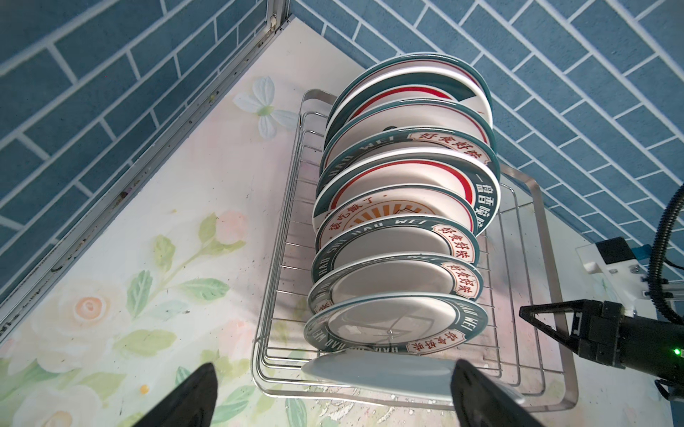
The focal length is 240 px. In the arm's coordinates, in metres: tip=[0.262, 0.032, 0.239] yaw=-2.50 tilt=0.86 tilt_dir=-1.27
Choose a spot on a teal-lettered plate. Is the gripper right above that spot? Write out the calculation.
Teal-lettered plate: at (388, 138)
Spot straight below the gripper: (264, 338)
Offset right in the image: about 0.080 m
Offset up in the image: about 0.169 m
Image right, in the arm's axes = (cos(yaw), sin(yaw)) = (cos(-2.50), sin(-2.50)) = (-0.801, -0.598)
Image up, in the arm's axes = (-sin(yaw), cos(yaw)) = (0.598, -0.801)
Move = offset right * image right + offset up * image up = 0.080 * (-0.801, -0.598) + 0.169 * (0.598, -0.801) = (0.037, -0.183) m
New position = tip + move = (0.262, 0.032) + (0.037, -0.183) = (0.299, -0.151) m
Distance to move = sqrt(0.037^2 + (-0.183)^2) = 0.187 m
Lined up (within 0.02 m)? 0.187 >= 0.02, so no
